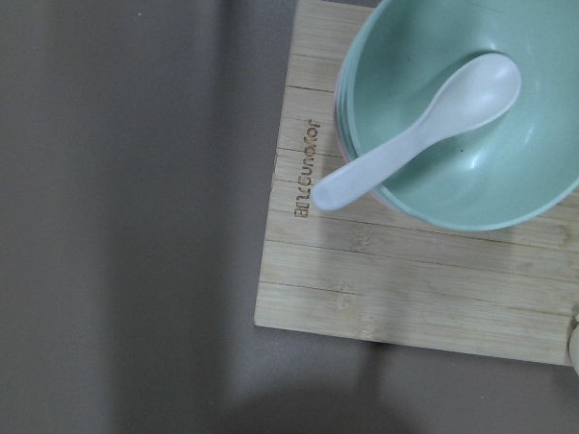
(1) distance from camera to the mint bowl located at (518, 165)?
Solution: 25.8 cm
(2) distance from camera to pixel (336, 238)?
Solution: 32.8 cm
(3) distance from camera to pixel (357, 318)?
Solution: 33.2 cm
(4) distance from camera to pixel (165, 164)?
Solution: 33.3 cm
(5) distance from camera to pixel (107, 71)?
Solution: 32.9 cm
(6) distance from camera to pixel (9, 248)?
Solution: 33.7 cm
